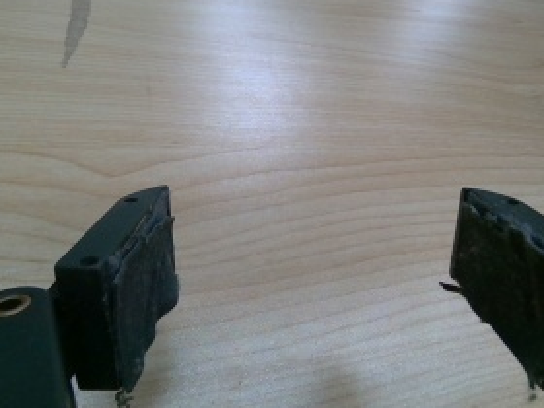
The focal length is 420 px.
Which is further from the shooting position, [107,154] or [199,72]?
[199,72]

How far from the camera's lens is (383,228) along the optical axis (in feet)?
0.521

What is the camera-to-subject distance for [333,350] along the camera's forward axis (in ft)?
0.402

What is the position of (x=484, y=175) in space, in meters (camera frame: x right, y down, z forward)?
(0.098, -0.013, 0.194)

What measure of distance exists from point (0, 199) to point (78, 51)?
0.293 ft

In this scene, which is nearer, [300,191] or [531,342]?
[531,342]

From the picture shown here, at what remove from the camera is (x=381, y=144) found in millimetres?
193

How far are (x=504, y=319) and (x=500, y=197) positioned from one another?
26 mm

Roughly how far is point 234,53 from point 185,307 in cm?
14.4

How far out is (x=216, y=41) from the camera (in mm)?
221

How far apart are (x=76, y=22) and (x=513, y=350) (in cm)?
22.2

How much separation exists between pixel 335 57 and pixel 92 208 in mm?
161

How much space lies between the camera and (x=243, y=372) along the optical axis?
0.113 meters

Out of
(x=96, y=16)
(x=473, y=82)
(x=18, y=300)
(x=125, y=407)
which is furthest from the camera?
(x=473, y=82)

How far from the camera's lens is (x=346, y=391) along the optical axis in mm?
115

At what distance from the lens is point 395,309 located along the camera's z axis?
0.136m

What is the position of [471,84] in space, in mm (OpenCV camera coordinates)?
(119, -71, 251)

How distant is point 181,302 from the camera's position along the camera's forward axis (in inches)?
4.82

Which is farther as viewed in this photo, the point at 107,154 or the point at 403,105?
the point at 403,105

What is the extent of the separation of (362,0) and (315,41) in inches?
3.30

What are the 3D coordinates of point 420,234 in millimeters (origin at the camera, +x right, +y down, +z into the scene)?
(57, 12, 161)

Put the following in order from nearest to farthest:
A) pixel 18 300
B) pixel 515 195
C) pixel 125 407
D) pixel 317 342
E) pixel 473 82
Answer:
pixel 18 300, pixel 125 407, pixel 317 342, pixel 515 195, pixel 473 82

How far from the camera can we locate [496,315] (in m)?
0.085
